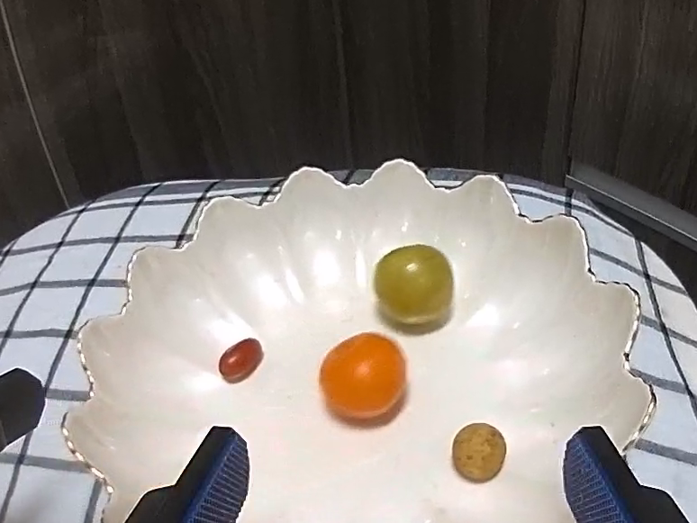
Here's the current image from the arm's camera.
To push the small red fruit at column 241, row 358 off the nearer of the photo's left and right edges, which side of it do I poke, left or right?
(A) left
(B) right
B

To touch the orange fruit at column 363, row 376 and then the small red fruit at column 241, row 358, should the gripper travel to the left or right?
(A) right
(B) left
B

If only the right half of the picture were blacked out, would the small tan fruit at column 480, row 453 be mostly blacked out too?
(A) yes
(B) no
A

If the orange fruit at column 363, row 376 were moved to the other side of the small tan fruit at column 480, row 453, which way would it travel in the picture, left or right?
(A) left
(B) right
B

